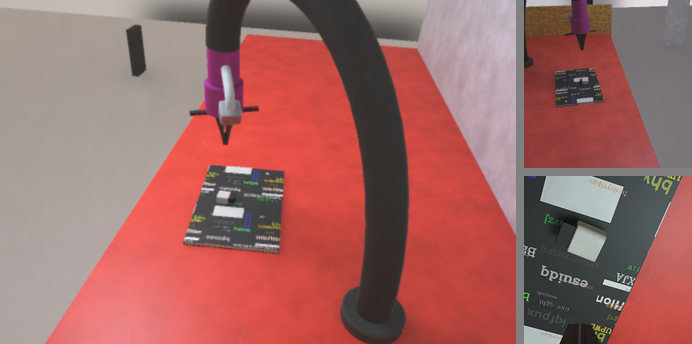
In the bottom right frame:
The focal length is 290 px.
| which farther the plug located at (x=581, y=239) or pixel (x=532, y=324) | pixel (x=532, y=324) |
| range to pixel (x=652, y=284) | 25.7 cm |
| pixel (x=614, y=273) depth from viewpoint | 24.0 cm |
